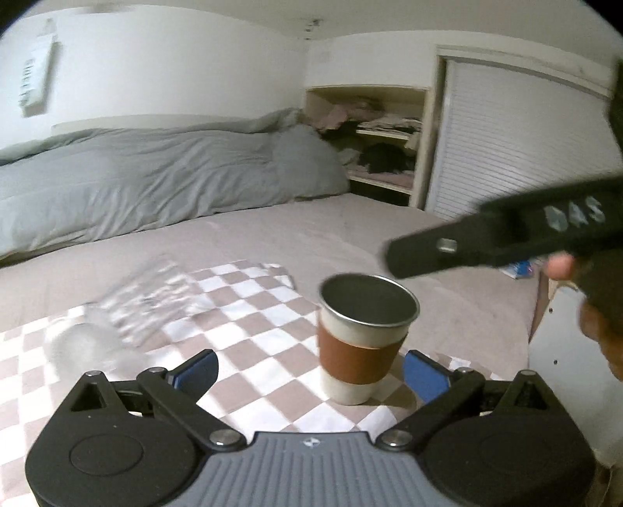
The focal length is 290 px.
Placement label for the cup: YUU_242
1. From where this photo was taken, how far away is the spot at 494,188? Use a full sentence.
The distance from the camera to the spot at 494,188 is 1.013 metres.
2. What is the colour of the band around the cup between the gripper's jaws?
Brown
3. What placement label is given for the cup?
YUU_242
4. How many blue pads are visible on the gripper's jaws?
There are two blue pads visible.
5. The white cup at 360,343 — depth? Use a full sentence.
In this image, the depth of the white cup at 360,343 is roughly 0.202 metres.
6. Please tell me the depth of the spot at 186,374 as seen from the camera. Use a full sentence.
The spot at 186,374 has a depth from the camera of 0.106 metres.
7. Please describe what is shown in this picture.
A black gripper is positioned before a cup resting on a checkered surface, with a bed, a grey duvet and shelves holding folded fabric in the background.
